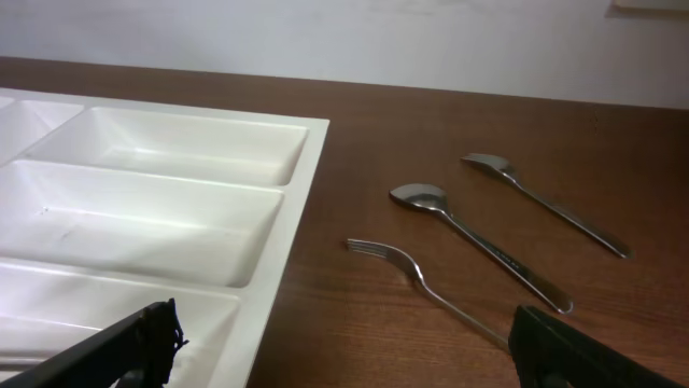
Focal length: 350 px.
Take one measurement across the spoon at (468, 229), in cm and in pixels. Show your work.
Real size ~ 17.8 cm
Opposite edges: (403, 185), (571, 299)
Size in the image = sqrt((571 - 403)**2 + (299 - 185)**2) = 203 px
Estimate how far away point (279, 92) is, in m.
0.554
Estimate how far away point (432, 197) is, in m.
0.351
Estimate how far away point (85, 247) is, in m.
0.298
